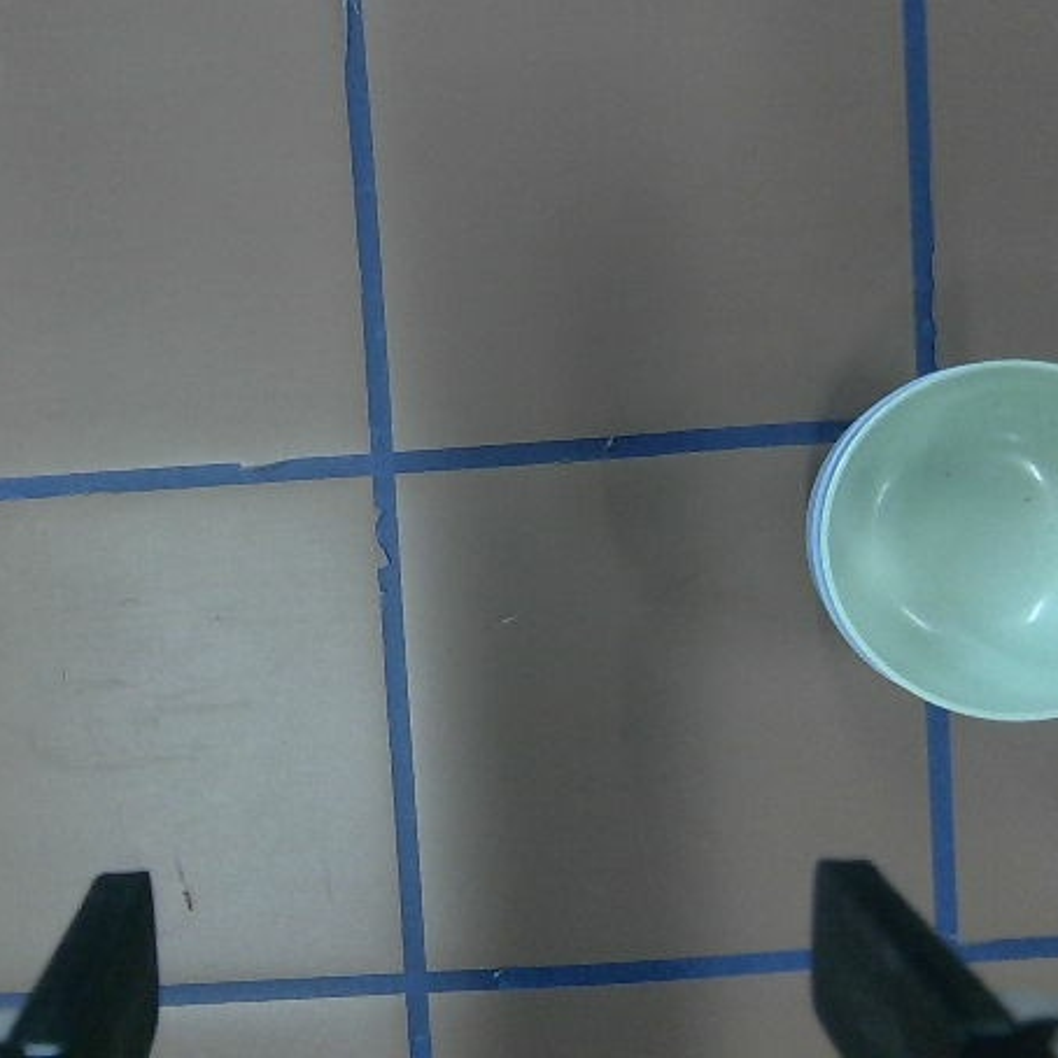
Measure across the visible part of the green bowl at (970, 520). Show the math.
Physical span ~ 13.3 cm
Opposite edges: (969, 367), (969, 714)
Span in the image = 714 - 367 = 347 px
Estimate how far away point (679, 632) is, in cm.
48.3
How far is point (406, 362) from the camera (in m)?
0.479
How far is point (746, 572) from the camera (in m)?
0.481
